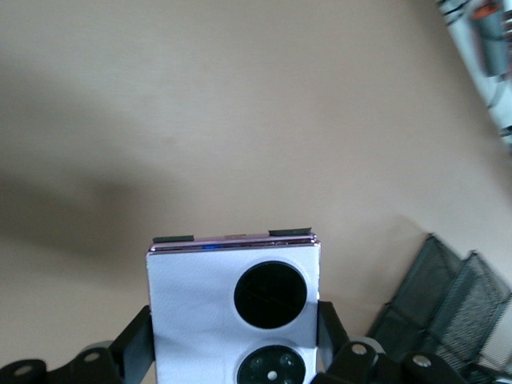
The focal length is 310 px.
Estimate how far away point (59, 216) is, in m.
0.230
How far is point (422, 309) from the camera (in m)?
0.461
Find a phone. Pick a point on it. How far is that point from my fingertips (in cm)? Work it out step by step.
Where the fingertips would meet: at (239, 312), depth ≈ 16.4 cm
Phone: at (234, 298), depth ≈ 13.1 cm
Forward = object depth - fingertip depth = 13.1 - 16.4 = -3.3 cm
Right of the fingertips ≈ 0.0 cm
Down from the fingertips ≈ -1.9 cm
Distance = √(forward² + right² + down²) = √((-3.3)² + 0.0² + (-1.9)²) = 3.8 cm
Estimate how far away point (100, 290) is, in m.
0.261
